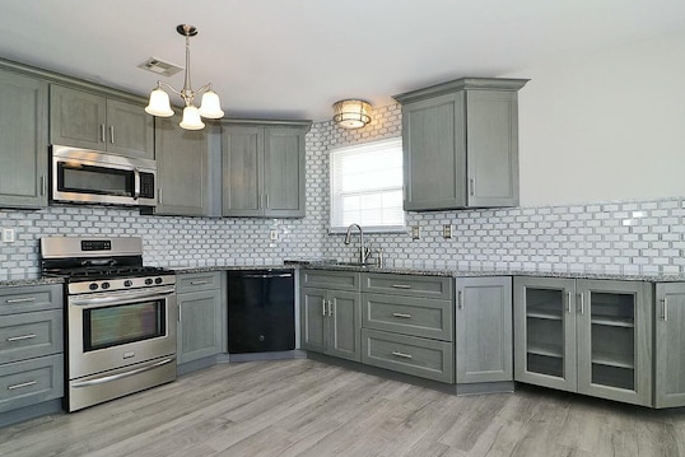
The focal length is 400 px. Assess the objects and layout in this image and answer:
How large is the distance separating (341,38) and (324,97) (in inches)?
43.0

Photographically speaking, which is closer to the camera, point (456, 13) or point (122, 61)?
point (456, 13)

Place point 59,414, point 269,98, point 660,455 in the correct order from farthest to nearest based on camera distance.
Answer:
point 269,98 → point 59,414 → point 660,455

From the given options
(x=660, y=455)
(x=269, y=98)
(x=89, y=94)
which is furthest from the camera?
(x=269, y=98)

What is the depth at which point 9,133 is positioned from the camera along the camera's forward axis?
2755 millimetres

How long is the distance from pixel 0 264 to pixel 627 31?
4.69 meters

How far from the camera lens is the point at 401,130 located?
3.89 meters

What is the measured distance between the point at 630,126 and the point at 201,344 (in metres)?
3.81

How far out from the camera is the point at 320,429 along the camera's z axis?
244cm

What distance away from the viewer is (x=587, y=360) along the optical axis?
9.23 feet

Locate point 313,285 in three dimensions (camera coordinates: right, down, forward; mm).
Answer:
(-281, 556, 3899)

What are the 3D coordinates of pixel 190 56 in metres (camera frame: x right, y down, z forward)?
(-1.11, -1.25, 2.93)

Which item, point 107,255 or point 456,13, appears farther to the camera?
point 107,255

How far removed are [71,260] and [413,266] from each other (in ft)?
9.70

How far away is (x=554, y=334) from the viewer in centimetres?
298

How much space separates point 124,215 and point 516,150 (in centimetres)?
348

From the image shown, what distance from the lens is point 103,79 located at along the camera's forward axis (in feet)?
10.7

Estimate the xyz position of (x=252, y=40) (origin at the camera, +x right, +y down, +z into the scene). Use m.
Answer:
(-0.61, -1.28, 2.74)

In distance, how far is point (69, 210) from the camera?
129 inches

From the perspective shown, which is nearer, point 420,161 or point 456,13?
point 456,13

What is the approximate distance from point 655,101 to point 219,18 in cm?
297

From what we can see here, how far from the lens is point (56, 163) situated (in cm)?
294

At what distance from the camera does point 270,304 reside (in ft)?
12.7
